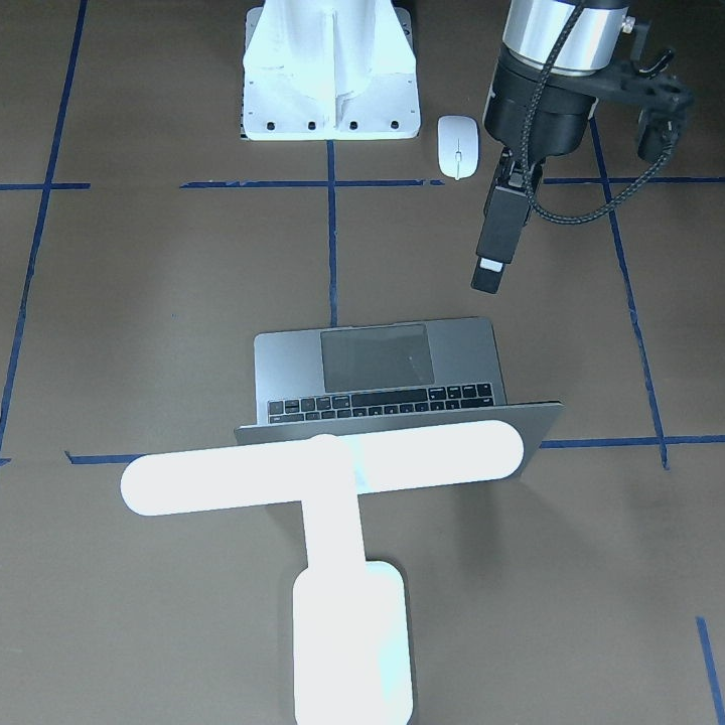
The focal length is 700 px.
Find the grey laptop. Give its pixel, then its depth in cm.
(315, 383), 86.0 cm
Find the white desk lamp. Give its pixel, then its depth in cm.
(353, 616), 43.5 cm
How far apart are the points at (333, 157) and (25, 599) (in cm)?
69.2
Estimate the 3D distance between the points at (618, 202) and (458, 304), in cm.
30.3
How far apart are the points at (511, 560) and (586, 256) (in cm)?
43.6
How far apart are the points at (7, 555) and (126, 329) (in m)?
0.295
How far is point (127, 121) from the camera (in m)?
1.024
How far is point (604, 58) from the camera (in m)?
0.462
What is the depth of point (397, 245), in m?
0.962
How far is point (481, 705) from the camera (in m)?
0.728
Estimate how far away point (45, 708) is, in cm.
71.4
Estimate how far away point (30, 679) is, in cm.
72.2
